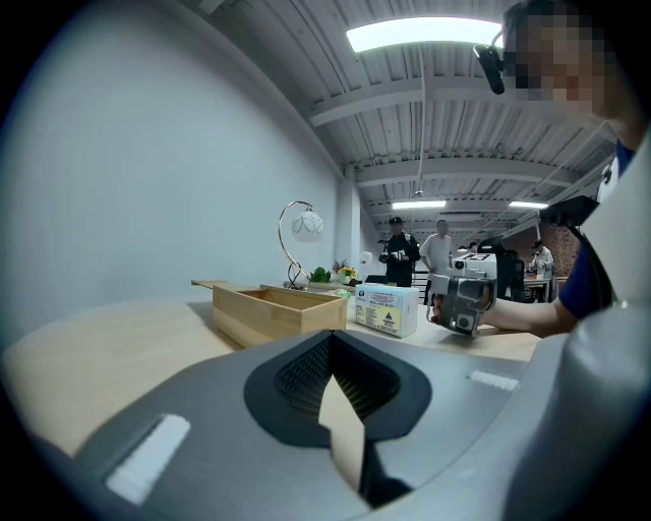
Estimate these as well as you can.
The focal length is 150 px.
Operator: Please tell me the depth of the box at <270, 309> as seen from the camera. Answer in a sentence.
Robot: From the lens, the box at <270, 309> is about 0.173 metres away.
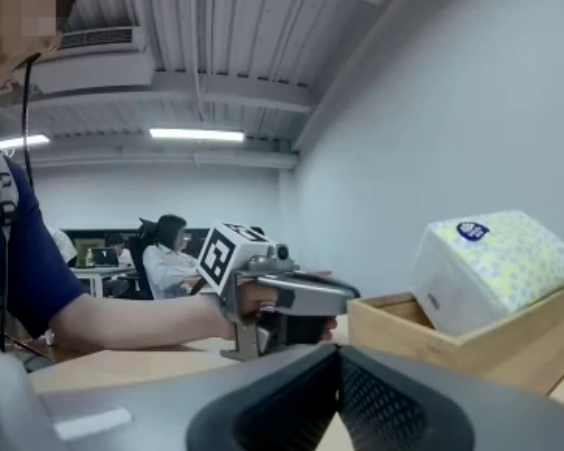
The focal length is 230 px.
Operator: Please tell me the depth of the spot at pixel <264, 66> as seen from the camera. Answer in a sentence.
Robot: From the lens, the spot at pixel <264, 66> is about 2.862 metres away.
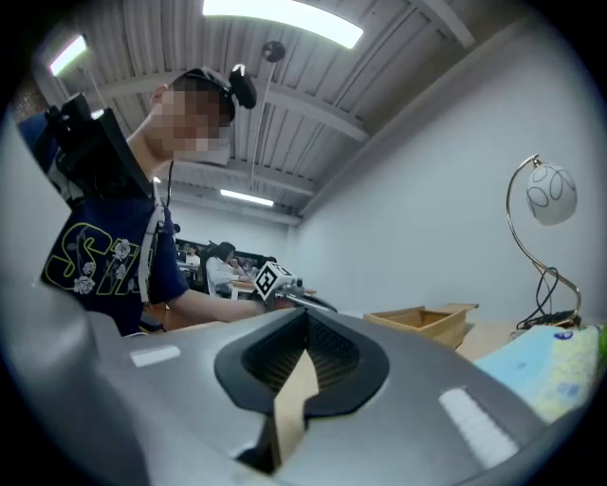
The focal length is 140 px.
Operator: Please tell me the depth of the spot at pixel <228, 191> as seen from the camera. Answer in a sentence.
Robot: From the lens, the spot at pixel <228, 191> is about 3.160 metres away.
